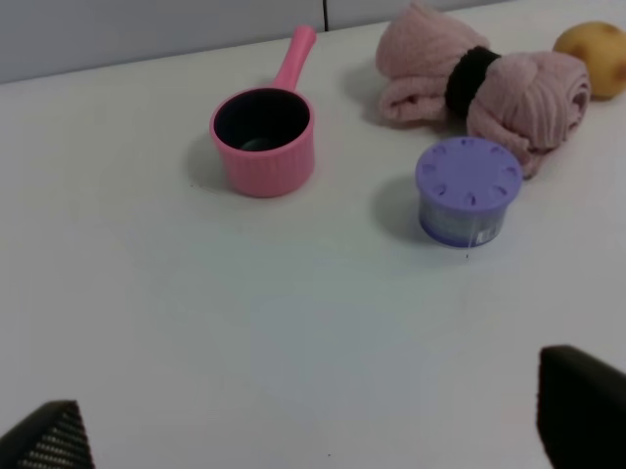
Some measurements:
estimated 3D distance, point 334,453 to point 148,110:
39.2 centimetres
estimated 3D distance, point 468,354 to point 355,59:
36.3 centimetres
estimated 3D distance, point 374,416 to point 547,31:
47.1 centimetres
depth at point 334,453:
35.8 centimetres
